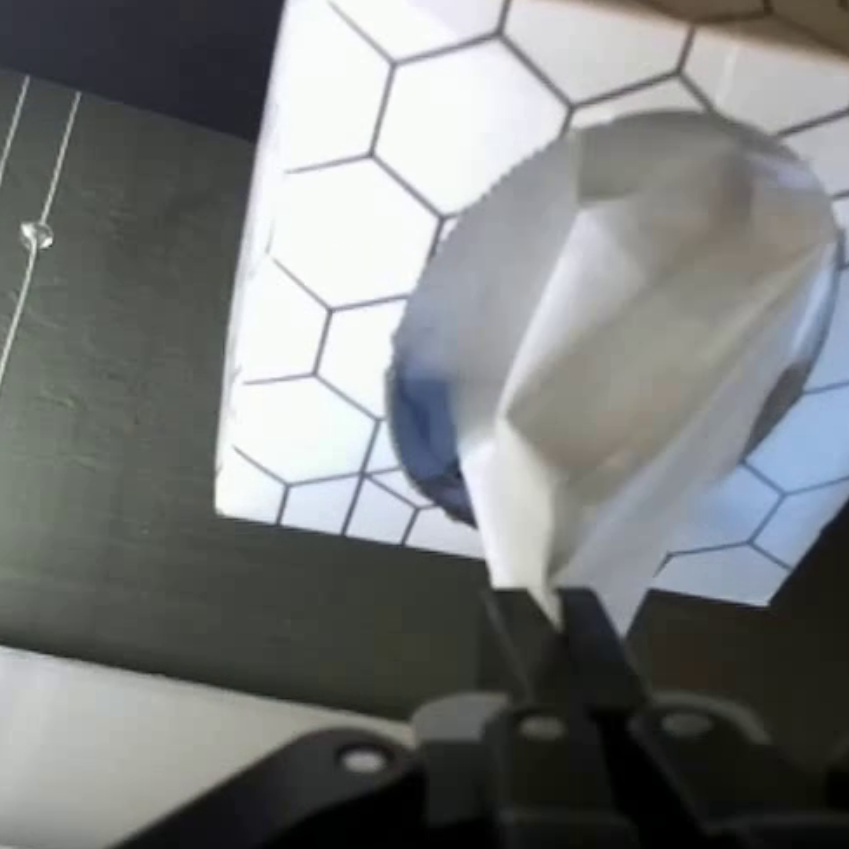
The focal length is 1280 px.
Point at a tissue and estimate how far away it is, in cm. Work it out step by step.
Location: (648, 345)
Endpoints: (454, 224), (750, 448)
Span in the image = √((750 − 454)² + (448 − 224)²) = 371 px
True span ≈ 5.5 cm
Depth = focal length × true span / span in the image = 1280 × 5.5 / 371 = 19.0 cm
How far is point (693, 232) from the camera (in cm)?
18.0
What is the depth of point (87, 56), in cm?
31.7
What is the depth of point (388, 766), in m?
0.12
